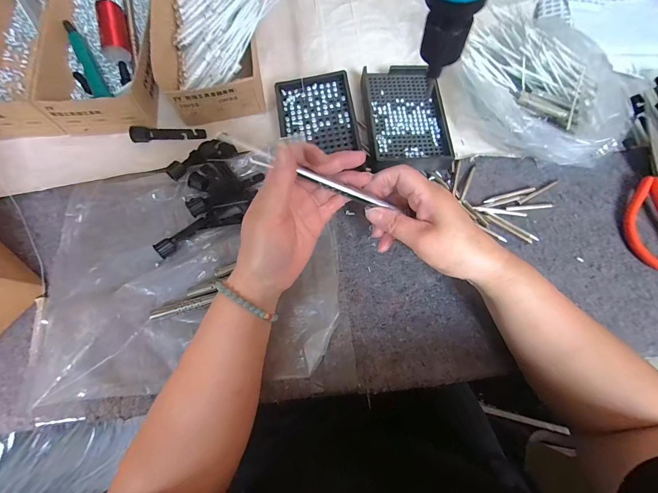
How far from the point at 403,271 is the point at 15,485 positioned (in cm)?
67.6

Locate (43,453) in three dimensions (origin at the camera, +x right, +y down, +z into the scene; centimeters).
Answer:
(-46.2, 33.4, 50.5)

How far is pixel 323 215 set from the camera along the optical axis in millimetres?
290

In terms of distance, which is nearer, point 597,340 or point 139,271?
point 597,340

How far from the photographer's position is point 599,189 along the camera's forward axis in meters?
0.360

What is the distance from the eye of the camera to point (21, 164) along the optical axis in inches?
14.47

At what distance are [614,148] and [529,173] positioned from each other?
10.8 centimetres

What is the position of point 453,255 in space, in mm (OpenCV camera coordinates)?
(100, 7, 252)

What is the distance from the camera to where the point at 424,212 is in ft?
0.858

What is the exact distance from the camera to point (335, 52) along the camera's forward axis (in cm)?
42.0

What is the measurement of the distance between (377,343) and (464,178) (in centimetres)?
21.1

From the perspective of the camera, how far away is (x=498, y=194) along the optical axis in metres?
0.358

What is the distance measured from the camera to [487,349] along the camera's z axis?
310 mm

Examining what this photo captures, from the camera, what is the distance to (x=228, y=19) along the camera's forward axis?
36.7cm

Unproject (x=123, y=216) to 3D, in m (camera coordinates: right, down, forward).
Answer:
(-0.226, -0.034, 0.345)

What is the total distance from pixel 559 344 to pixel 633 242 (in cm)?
18.3

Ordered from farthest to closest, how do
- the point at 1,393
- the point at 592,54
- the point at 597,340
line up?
the point at 592,54 > the point at 1,393 > the point at 597,340

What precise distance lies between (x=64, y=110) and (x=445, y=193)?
1.339 ft

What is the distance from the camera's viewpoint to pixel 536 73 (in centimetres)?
36.0

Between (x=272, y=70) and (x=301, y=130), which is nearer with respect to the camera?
(x=301, y=130)

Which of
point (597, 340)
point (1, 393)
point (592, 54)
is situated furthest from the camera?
point (592, 54)

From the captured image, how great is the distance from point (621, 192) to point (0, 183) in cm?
70.9

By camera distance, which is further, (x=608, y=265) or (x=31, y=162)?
(x=31, y=162)
